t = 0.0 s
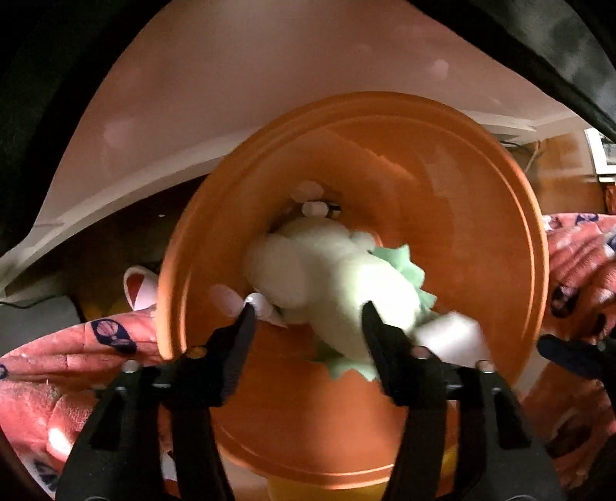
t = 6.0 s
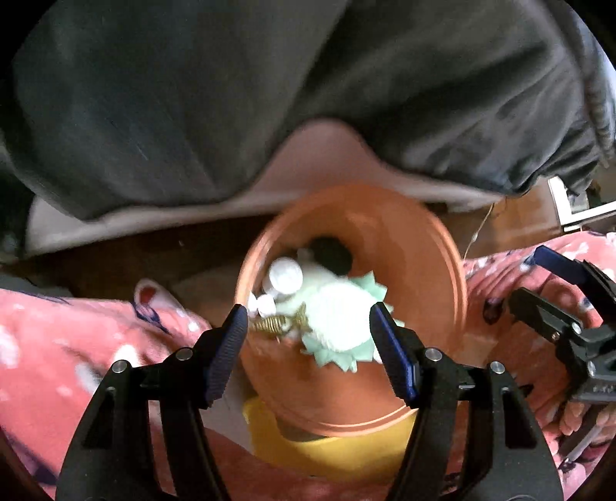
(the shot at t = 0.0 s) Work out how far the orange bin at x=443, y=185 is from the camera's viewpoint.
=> 0.145 meters.
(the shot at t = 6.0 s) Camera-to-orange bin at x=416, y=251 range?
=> 0.263 meters.
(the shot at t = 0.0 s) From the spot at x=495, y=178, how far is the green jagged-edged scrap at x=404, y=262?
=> 0.124 meters.
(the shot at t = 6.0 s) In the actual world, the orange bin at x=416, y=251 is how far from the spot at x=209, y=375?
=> 0.257 meters.
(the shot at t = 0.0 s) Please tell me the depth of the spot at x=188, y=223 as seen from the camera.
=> 0.075 meters.
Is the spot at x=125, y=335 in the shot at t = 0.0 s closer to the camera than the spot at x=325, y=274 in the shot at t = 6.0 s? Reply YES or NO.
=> YES.
